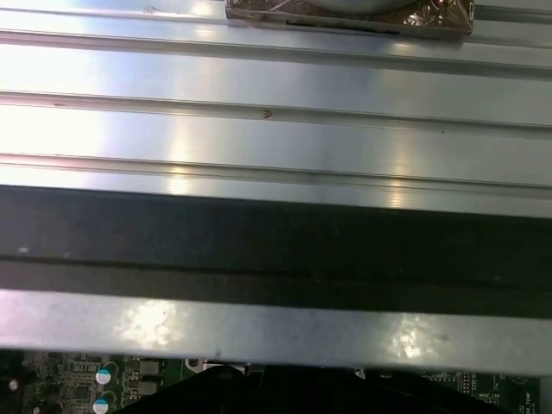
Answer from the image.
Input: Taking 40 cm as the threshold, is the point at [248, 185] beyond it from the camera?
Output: No.
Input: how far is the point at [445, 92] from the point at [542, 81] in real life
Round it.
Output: The distance of the point at [542, 81] from the point at [445, 92] is about 7 cm.
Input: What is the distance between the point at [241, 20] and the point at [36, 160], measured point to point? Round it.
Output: The vector from the point at [241, 20] to the point at [36, 160] has a length of 16 cm.
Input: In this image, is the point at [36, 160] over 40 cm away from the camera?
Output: No.
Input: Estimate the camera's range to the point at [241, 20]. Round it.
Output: The photo places the point at [241, 20] at a depth of 22 cm.
